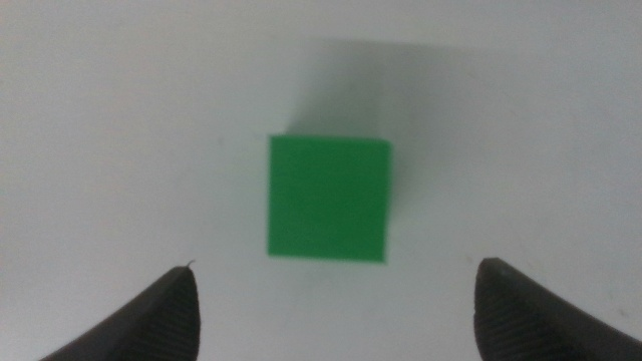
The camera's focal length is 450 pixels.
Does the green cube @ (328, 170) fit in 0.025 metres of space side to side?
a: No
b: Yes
a
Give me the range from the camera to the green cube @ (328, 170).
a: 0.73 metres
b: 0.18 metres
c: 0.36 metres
b
